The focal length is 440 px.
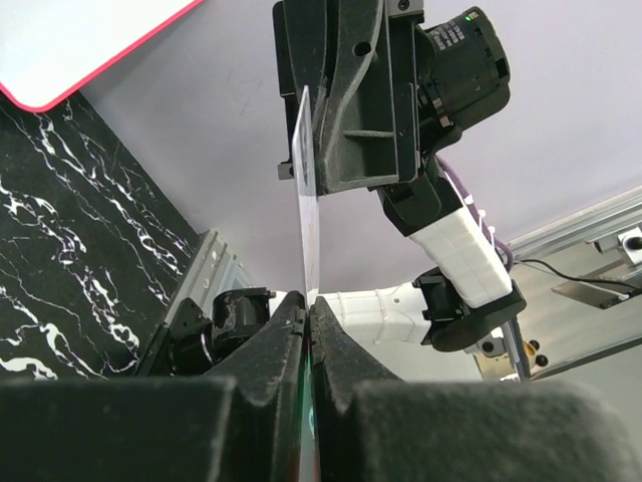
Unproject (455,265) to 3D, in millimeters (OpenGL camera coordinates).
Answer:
(139, -25, -450)

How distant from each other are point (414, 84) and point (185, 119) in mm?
528

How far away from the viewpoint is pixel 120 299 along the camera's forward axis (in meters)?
0.518

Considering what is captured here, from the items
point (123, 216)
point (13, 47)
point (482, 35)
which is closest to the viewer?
point (482, 35)

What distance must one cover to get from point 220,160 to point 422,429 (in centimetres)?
71.7

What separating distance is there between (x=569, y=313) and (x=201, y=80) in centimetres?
289.3

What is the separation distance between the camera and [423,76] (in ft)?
0.940

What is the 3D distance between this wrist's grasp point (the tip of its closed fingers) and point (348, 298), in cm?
39.0

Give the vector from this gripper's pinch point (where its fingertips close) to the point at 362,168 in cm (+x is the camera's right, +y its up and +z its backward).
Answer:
(2.6, 5.5, -6.3)

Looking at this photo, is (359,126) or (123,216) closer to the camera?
(359,126)

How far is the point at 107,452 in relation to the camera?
30 millimetres

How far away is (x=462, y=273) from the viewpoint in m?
0.462

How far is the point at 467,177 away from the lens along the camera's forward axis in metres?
0.727

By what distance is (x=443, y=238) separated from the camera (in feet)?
1.365

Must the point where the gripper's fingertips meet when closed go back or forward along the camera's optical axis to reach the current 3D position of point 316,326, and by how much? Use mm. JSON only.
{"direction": "back", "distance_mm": 44}

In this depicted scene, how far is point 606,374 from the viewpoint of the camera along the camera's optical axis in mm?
2514

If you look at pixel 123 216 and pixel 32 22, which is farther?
pixel 123 216

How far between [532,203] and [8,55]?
774mm

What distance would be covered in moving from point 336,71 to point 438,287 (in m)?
0.388

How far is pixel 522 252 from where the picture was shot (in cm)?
76.8

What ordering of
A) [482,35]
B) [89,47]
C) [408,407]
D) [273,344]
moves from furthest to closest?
[89,47]
[482,35]
[273,344]
[408,407]

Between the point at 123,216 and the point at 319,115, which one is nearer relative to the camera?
the point at 319,115

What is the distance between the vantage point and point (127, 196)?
0.617 meters

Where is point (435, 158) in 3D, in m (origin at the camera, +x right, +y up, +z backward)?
(0.100, 0.072, -0.380)

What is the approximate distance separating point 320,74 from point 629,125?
2.263 ft

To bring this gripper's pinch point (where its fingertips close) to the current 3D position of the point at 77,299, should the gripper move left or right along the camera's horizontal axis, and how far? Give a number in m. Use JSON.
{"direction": "left", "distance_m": 0.258}

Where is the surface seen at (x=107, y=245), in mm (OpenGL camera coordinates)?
(-267, -6, -536)
